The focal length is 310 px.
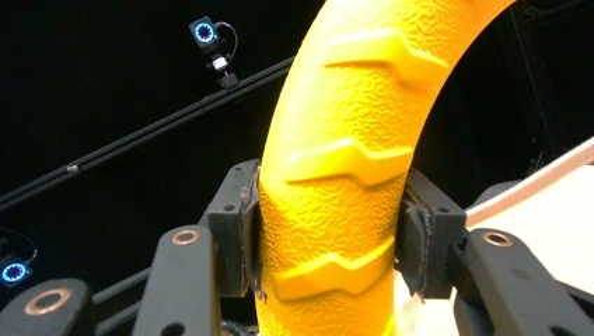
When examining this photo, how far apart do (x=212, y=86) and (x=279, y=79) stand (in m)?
0.229

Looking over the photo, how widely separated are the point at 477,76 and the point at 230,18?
964 mm

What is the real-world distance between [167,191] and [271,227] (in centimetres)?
106.6

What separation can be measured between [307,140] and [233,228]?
2.8 centimetres

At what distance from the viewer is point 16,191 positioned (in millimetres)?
938

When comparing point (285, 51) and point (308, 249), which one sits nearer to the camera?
point (308, 249)

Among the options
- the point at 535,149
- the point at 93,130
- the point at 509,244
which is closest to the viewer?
the point at 509,244

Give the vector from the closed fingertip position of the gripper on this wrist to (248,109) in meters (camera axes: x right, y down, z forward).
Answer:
(-0.172, -0.212, 0.939)

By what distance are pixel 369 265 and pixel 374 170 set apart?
0.083ft

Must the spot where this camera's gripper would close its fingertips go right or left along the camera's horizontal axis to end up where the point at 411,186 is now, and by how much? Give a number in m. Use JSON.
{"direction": "right", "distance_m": 0.024}

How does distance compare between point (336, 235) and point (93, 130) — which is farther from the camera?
point (93, 130)

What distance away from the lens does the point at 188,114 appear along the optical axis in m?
0.979

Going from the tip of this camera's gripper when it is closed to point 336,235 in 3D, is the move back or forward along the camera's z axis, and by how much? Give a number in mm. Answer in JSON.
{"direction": "back", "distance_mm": 35}

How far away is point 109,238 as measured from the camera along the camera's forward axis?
104.9 cm

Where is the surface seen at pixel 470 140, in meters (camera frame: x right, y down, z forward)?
(0.738, -0.119, 1.281)

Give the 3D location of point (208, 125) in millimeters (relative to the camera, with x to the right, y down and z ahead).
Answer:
(-299, -148, 1035)

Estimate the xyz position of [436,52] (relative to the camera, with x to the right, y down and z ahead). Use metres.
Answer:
(0.034, -0.028, 0.074)

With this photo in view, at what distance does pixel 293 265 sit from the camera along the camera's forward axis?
0.260ft

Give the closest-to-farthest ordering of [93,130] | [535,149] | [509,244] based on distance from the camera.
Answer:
[509,244]
[93,130]
[535,149]

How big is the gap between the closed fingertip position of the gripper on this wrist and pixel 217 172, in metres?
1.003

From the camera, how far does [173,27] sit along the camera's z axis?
0.969m

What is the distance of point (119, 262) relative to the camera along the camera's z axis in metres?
1.068

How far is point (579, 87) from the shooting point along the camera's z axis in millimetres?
1023

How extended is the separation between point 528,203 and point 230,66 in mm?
983

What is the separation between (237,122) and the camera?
105.3cm

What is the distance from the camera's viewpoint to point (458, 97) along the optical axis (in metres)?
1.238

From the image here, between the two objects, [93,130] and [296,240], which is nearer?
[296,240]
